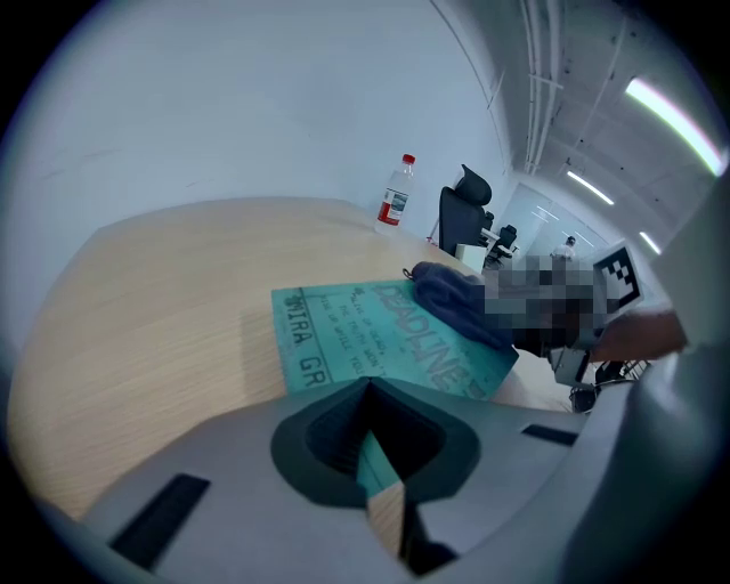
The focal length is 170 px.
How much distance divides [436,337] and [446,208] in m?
0.835

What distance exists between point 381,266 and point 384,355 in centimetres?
22.7

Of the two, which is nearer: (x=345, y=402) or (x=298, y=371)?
(x=345, y=402)

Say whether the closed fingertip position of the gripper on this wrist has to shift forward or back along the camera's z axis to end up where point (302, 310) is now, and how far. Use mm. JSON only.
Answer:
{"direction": "forward", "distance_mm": 38}

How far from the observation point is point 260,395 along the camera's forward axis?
0.113 meters

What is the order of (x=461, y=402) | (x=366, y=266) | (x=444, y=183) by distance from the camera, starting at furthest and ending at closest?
1. (x=444, y=183)
2. (x=366, y=266)
3. (x=461, y=402)

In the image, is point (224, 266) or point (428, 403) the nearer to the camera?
point (428, 403)

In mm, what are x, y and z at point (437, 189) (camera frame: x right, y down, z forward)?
(640, -916, 1327)

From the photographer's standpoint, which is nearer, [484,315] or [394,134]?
[484,315]

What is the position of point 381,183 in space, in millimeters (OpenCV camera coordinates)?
(97, -646, 907)

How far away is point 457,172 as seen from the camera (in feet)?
4.474

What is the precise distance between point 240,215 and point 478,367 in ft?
1.878

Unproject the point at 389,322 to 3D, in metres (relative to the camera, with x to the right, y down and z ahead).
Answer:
(0.024, 0.028, 0.163)

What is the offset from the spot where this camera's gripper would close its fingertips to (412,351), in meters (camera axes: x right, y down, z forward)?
(0.034, -0.001, 0.037)

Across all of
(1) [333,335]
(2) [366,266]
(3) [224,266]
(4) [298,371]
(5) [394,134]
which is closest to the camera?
(4) [298,371]

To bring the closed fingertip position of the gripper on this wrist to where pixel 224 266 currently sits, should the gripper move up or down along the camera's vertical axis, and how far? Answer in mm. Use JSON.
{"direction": "up", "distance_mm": 94}

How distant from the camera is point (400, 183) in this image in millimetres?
411

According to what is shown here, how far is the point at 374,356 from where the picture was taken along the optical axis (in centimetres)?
13.8

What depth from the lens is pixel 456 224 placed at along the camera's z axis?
831mm

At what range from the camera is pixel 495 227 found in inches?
136.19

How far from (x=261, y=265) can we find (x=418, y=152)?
123.3 centimetres

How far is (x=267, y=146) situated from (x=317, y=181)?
0.856ft

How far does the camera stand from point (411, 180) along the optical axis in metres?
0.415

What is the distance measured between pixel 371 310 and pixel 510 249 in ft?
15.712

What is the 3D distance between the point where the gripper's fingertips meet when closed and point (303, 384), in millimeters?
54

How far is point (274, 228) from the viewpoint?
35.1 cm

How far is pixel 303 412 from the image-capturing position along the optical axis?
0.064 meters
